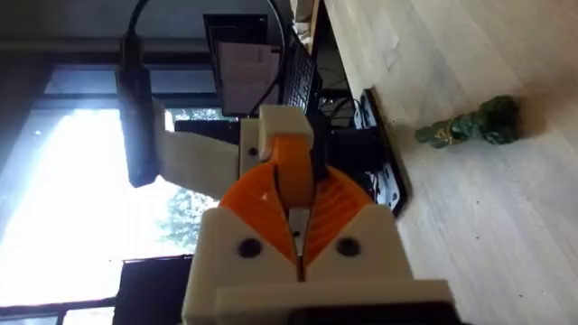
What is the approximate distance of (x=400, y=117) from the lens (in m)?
0.419

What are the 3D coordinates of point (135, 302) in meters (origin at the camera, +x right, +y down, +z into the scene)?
(-0.772, 0.708, 1.614)

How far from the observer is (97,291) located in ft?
7.900

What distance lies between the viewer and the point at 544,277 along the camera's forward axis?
22.0 cm

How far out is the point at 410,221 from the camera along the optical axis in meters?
0.397

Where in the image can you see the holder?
(282, 127)

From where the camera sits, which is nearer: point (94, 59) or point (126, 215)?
point (126, 215)

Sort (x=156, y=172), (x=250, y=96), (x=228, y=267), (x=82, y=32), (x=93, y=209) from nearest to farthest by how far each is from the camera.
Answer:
(x=228, y=267), (x=156, y=172), (x=250, y=96), (x=93, y=209), (x=82, y=32)

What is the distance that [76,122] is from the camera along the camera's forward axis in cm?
321.5

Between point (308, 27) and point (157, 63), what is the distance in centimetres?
216.8

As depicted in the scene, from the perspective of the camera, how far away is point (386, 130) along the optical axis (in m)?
0.464

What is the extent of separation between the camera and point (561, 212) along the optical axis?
20.8 cm

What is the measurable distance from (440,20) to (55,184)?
3.299m

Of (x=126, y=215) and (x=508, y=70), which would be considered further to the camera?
(x=126, y=215)

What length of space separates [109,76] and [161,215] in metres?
1.597

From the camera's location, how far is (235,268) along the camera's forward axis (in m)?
0.110

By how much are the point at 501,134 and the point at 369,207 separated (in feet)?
0.507

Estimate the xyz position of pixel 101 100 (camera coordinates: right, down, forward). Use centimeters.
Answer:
(-196.8, -59.1, 339.8)
